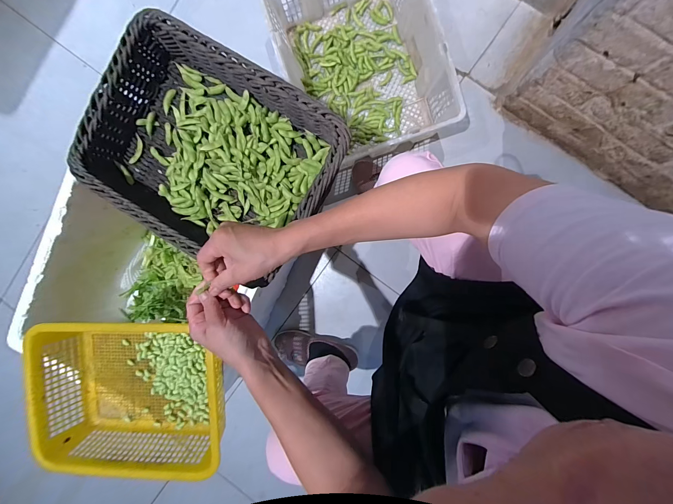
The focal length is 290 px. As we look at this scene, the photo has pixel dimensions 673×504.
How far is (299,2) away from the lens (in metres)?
0.75

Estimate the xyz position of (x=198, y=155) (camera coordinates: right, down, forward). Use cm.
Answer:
(-24.1, -16.9, 50.8)

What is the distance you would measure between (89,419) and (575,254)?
79.5 cm

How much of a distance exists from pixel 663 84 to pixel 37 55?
1.54 meters

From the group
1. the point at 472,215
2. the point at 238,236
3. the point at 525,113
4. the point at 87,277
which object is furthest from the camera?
the point at 525,113

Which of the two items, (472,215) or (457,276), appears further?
(457,276)

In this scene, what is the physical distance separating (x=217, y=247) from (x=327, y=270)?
0.52 metres

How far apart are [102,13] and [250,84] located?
2.780 feet

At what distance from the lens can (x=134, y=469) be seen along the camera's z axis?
1.608ft

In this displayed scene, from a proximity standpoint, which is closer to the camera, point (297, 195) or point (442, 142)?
point (297, 195)

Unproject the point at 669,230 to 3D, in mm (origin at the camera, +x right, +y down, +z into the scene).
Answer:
(167, -11, 146)

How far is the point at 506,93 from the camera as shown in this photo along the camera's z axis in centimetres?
77.8

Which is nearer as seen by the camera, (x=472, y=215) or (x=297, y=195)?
(x=472, y=215)

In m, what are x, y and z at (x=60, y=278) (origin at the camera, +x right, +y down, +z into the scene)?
(-0.540, 0.052, 0.569)

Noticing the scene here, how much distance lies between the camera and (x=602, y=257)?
0.16 m

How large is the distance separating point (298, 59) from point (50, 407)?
95.0 centimetres

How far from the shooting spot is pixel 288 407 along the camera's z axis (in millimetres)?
361

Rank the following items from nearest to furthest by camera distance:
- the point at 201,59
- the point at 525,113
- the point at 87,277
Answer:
the point at 201,59
the point at 87,277
the point at 525,113

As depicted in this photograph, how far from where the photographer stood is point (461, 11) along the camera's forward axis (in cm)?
77.1

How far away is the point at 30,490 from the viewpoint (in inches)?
35.68

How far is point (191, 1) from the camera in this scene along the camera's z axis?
0.84m

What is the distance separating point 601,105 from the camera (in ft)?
1.94

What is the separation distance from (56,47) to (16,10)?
180mm
